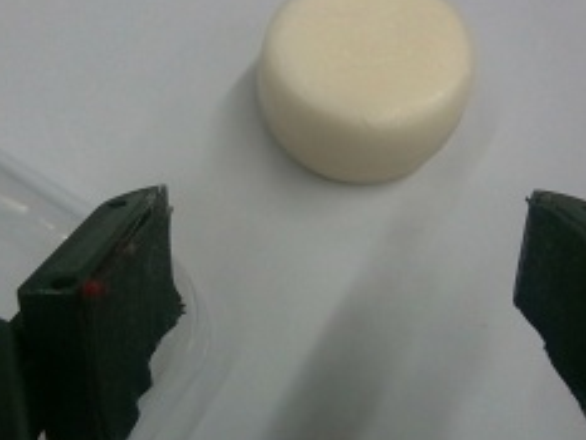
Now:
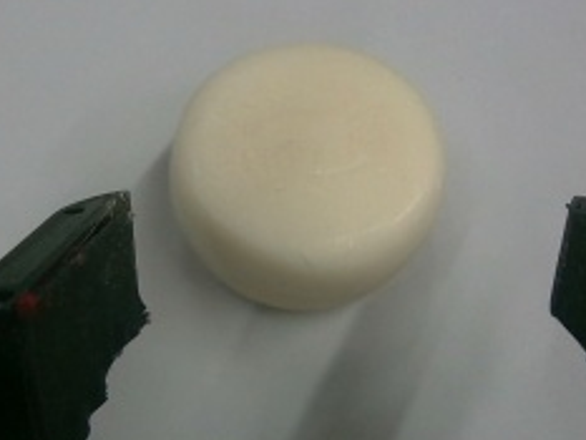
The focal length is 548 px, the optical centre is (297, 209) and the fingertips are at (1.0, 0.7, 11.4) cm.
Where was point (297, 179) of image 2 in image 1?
[358, 67]
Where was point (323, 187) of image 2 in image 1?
[378, 72]
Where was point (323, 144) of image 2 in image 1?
[379, 43]
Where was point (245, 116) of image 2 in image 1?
[318, 23]
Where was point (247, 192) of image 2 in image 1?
[320, 75]
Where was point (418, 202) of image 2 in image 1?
[454, 85]
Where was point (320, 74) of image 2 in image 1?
out of view
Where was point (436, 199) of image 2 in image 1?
[468, 84]
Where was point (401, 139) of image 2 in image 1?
[441, 40]
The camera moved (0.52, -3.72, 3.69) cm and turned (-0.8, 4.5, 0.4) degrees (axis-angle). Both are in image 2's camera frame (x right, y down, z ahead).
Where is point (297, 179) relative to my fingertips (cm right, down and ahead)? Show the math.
In image 1: (358, 67)
Lens distortion: small
Without the rotation = (358, 67) rotated by (0.8, -4.5, -0.4) degrees = (314, 59)
Shift in y = 59 - 179 = -120 px
Pixels from centre = 59 - 209 = -150 px
Depth = (focal length * move down - pixels from centre * move ahead) / shift = (548 * (-3.72) - (-150) * 3.69) / (-120) = (-2038.56 - (-553.5)) / (-120) = -1485.06 / (-120) = 12.4 cm
Right of the camera = (x - centre x) * depth / focal length = (297 - 297) * 12.4 / 548 = 0.0 cm
Down from the camera = (y - centre y) * depth / focal length = (179 - 209) * 12.4 / 548 = -0.7 cm
From the fingertips = (right, down, depth) - fingertips = (0.0, -0.7, 12.4) - (1.0, 0.7, 11.4) = (-1.0, -1.4, 1.0) cm
Between the fingers? maybe
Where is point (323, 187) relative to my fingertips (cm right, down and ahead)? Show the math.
In image 1: (378, 72)
Lens distortion: small
Without the rotation = (378, 72) rotated by (0.8, -4.5, -0.4) degrees = (334, 65)
Shift in y = 65 - 187 = -122 px
Pixels from centre = 65 - 209 = -144 px
Depth = (focal length * move down - pixels from centre * move ahead) / shift = (548 * (-3.72) - (-144) * 3.69) / (-122) = (-2038.56 - (-531.36)) / (-122) = -1507.2 / (-122) = 12.4 cm
Right of the camera = (x - centre x) * depth / focal length = (323 - 297) * 12.4 / 548 = 0.6 cm
Down from the camera = (y - centre y) * depth / focal length = (187 - 209) * 12.4 / 548 = -0.5 cm
From the fingertips = (right, down, depth) - fingertips = (0.6, -0.5, 12.4) - (1.0, 0.7, 11.4) = (-0.4, -1.2, 1.0) cm
Between the fingers? maybe
